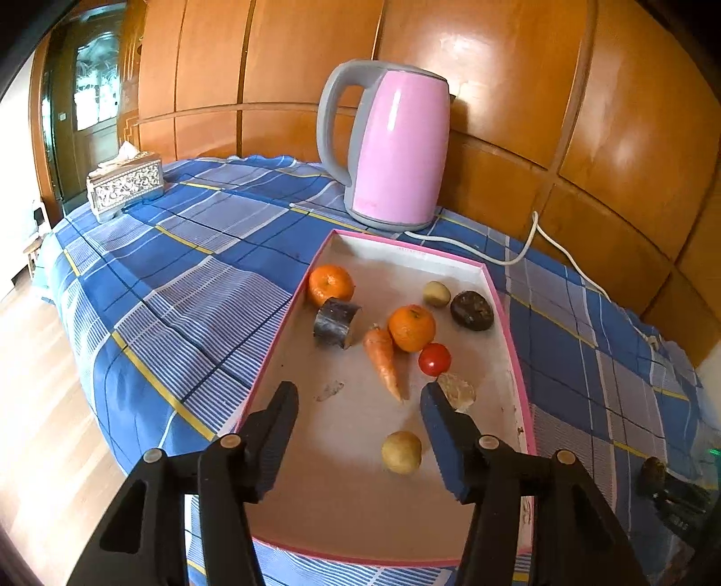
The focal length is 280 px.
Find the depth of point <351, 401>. 19 cm
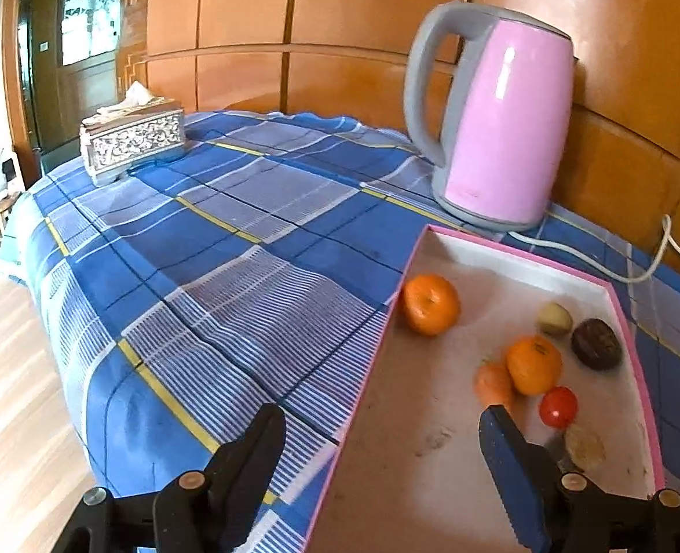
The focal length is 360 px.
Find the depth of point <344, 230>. 35 cm
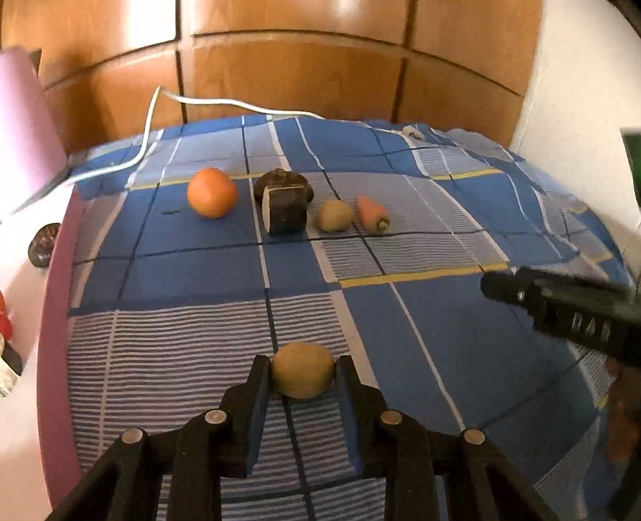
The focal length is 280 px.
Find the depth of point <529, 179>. 44 cm
